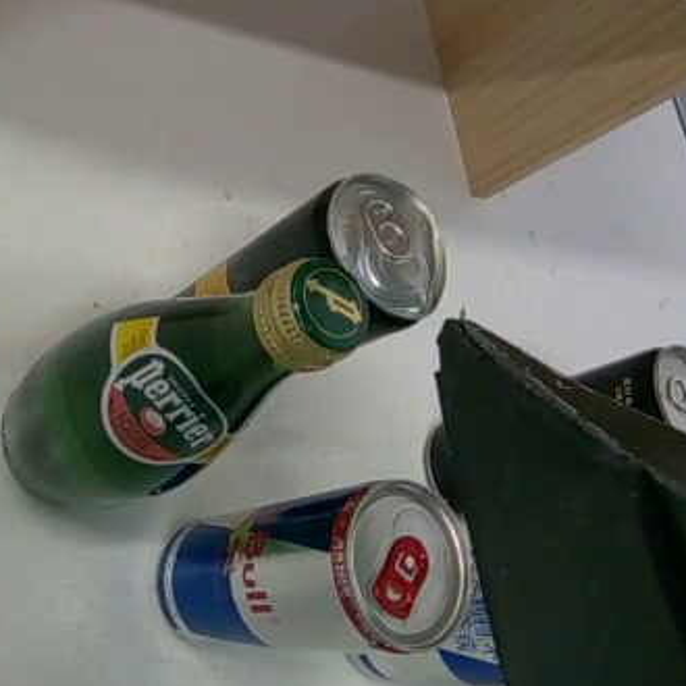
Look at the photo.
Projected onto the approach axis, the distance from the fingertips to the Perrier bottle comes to 1.5 inches.
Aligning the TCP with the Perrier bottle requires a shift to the left.
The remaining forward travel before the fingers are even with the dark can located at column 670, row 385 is 3.6 inches.
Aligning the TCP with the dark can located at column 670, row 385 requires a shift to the right.
